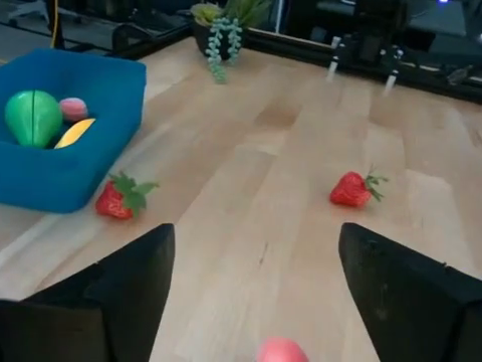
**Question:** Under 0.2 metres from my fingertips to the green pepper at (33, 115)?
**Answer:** no

